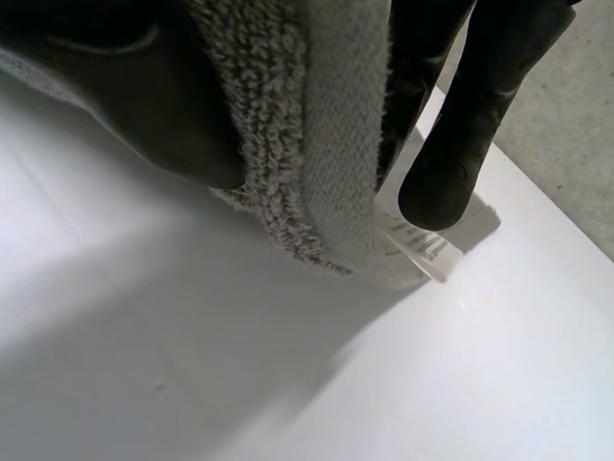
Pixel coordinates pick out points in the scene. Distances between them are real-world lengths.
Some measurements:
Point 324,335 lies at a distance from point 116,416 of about 9.9 cm.
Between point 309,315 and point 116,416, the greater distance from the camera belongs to point 309,315.
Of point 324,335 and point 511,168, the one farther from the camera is point 511,168.
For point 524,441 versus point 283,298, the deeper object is point 524,441.
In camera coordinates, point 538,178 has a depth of 57.3 cm.
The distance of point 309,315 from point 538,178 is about 47.9 cm.
